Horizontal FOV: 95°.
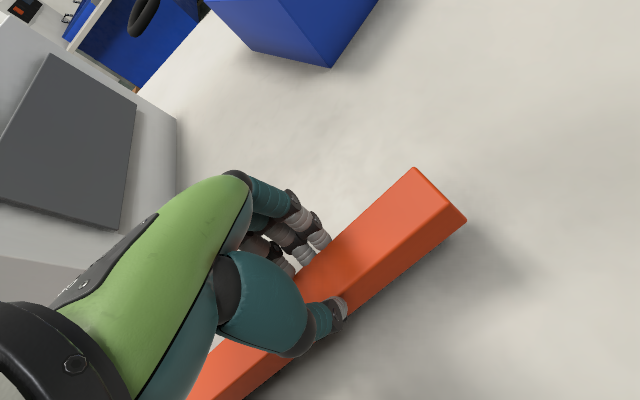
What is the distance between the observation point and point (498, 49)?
0.798 feet

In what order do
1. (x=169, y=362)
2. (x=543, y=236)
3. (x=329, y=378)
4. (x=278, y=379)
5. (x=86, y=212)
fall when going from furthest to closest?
(x=86, y=212)
(x=278, y=379)
(x=329, y=378)
(x=543, y=236)
(x=169, y=362)

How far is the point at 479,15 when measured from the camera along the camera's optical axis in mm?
267

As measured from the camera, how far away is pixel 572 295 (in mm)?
162

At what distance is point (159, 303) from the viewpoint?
0.073m

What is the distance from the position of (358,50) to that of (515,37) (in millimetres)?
162

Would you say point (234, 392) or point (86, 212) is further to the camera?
point (86, 212)

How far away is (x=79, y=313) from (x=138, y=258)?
1.7cm

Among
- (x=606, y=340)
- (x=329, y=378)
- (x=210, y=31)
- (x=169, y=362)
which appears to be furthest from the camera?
(x=210, y=31)

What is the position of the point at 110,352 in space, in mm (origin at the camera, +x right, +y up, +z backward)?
(-44, -32, -62)

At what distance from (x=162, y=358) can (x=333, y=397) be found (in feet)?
0.612

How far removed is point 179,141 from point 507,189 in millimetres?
523

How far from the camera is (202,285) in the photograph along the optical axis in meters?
0.084

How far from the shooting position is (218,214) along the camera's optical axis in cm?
10.6

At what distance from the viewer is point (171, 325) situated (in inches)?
2.81

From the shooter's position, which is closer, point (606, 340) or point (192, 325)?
point (192, 325)

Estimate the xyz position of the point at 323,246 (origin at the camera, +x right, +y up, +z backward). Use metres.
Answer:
(0.002, -0.032, -0.201)

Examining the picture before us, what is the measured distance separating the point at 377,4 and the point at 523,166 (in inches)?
10.84

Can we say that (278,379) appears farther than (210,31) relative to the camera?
No

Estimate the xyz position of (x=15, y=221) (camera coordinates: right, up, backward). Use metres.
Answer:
(-0.285, -0.020, -0.278)

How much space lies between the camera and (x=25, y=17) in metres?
2.644

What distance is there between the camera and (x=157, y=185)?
1.469ft

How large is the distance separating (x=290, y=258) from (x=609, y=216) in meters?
0.230
